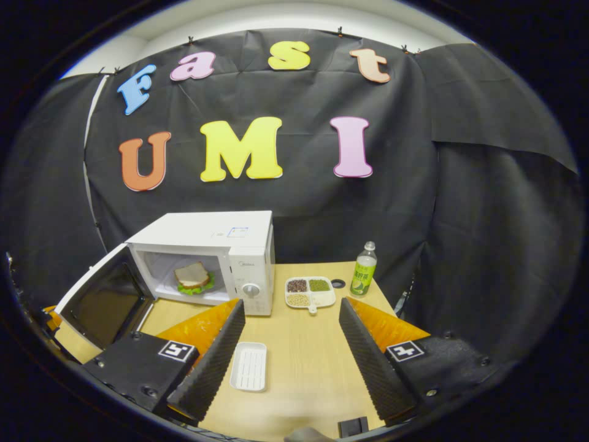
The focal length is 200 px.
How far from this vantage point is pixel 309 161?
0.774m

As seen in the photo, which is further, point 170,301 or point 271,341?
point 170,301

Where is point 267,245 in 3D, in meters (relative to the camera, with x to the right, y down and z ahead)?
(-0.067, 0.071, 0.483)

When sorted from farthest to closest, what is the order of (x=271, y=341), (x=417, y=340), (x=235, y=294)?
(x=235, y=294)
(x=271, y=341)
(x=417, y=340)

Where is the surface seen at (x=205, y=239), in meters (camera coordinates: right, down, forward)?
(-0.223, 0.052, 0.452)

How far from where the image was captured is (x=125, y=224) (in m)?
0.769

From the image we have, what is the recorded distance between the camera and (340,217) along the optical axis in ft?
2.746

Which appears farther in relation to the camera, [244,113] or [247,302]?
[244,113]

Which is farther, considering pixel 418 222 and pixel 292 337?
pixel 418 222

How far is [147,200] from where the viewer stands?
0.747 metres

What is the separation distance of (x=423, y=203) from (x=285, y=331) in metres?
0.849

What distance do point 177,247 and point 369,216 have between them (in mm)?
755

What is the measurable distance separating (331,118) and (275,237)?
0.647 metres

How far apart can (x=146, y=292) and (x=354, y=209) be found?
2.895 ft

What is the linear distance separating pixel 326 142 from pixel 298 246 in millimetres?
533

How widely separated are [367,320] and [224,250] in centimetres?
38.2

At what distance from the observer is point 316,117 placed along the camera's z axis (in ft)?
2.360

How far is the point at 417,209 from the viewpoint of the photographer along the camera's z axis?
80.3 cm

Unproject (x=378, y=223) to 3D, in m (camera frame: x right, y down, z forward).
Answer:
(0.388, 0.012, 0.840)

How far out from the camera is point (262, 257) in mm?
407

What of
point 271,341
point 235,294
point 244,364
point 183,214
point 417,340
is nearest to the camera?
point 417,340

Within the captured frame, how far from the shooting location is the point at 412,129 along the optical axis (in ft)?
2.264

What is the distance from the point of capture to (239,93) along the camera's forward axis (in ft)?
2.163
